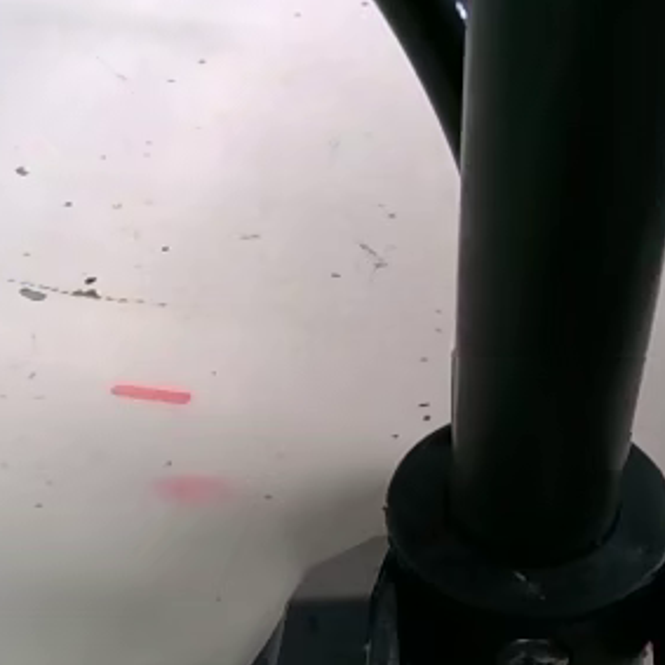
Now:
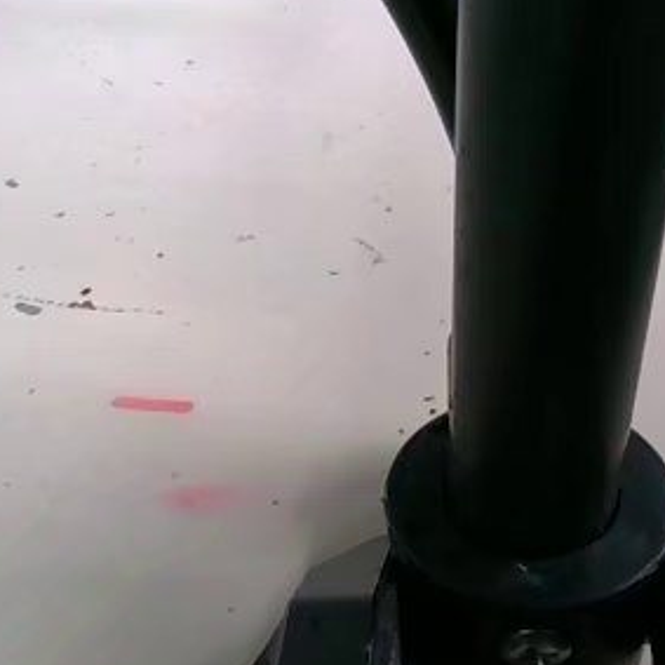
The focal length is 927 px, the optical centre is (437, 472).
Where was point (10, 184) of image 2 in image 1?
[19, 172]
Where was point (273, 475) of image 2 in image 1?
[266, 469]
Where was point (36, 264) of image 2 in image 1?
[41, 251]
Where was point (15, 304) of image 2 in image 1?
[19, 289]
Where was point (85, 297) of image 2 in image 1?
[90, 286]
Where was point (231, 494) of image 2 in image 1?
[223, 486]
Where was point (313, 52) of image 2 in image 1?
[325, 59]
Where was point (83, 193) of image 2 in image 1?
[91, 185]
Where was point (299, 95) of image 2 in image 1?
[309, 99]
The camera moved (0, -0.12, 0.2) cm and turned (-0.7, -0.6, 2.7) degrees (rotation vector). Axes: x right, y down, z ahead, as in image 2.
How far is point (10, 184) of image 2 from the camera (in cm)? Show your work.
Match in image 1: (19, 172)
Lens distortion: small
Corrected for the turn = (19, 172) rotated by (0.7, 0.6, -2.7) degrees = (15, 181)
Parallax in x = 15 − 10 = 5 px, too small to triangulate
Depth by eye ≈ 15.8 cm
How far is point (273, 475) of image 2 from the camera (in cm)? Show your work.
Match in image 1: (266, 469)
Lens distortion: small
Corrected for the turn = (266, 469) rotated by (0.7, 0.6, -2.7) degrees = (276, 466)
Parallax in y = 466 − 475 = -9 px, too small to triangulate
Depth by eye ≈ 11.4 cm
